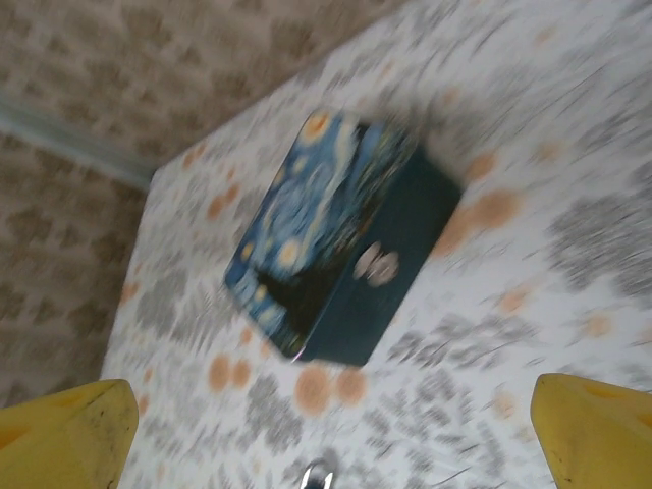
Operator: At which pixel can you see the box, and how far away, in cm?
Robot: (326, 234), 28 centimeters
